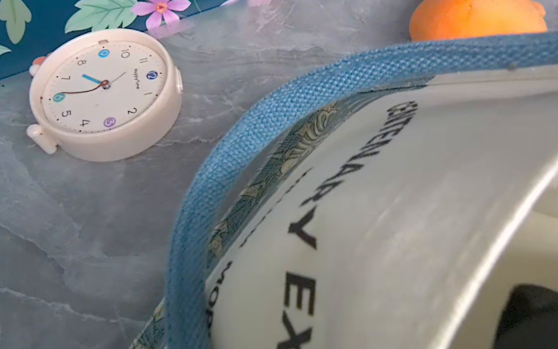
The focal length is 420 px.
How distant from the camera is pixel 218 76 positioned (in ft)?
1.513

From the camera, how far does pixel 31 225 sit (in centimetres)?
39.6

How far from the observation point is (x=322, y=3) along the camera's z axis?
0.507 metres

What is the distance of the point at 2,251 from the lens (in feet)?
1.269

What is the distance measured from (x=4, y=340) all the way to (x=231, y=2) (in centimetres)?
37.4

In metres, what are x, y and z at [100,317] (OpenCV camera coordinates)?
(-0.130, 0.099, 0.352)

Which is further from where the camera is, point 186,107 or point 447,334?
point 186,107

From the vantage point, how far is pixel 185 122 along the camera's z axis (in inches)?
17.13

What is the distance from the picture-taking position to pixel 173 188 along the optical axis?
1.310 ft

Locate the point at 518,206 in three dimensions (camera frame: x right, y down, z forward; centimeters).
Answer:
(4.7, 0.6, 7.6)

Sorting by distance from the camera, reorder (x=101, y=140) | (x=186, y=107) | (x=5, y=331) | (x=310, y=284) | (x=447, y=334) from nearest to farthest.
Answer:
(x=447, y=334)
(x=310, y=284)
(x=5, y=331)
(x=101, y=140)
(x=186, y=107)

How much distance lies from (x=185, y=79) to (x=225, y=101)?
0.168ft

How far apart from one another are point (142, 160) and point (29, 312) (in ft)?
0.452

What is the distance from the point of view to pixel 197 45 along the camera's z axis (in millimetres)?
484

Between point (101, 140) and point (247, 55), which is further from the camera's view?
point (247, 55)

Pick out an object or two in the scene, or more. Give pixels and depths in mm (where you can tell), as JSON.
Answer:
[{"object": "cream clock", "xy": [103, 91], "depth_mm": 419}, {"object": "canvas bag", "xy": [350, 187]}]

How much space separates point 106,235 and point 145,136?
0.286 ft

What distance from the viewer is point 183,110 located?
1.451ft
